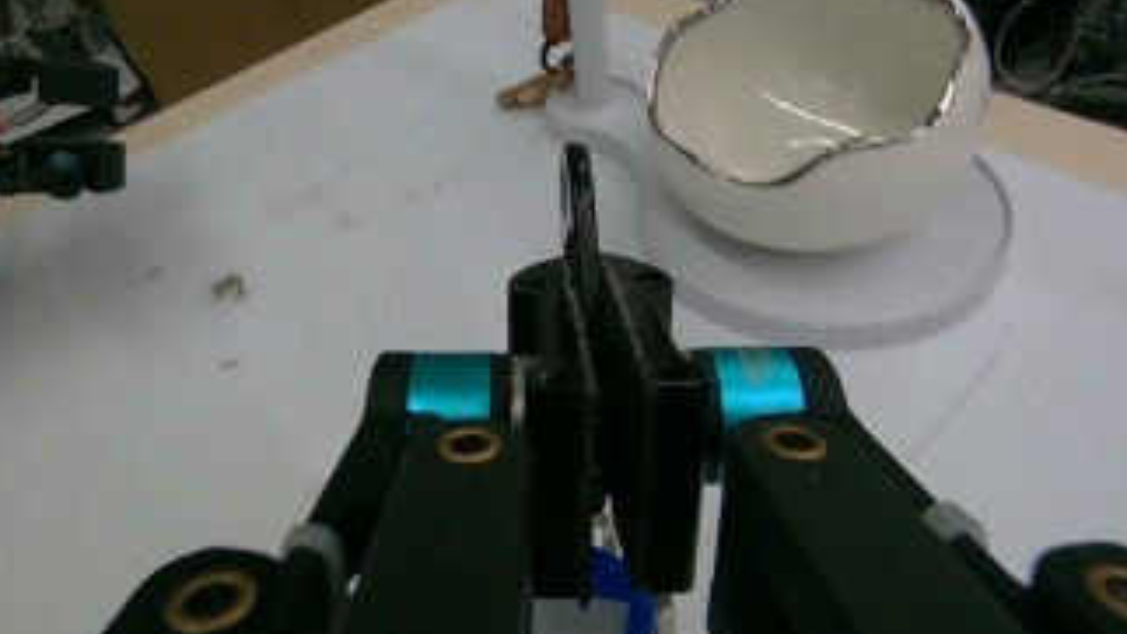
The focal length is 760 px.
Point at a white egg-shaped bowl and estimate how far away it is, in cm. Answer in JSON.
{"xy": [817, 103], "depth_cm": 36.1}
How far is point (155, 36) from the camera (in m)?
1.722
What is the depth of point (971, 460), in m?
0.273
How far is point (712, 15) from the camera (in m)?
0.350
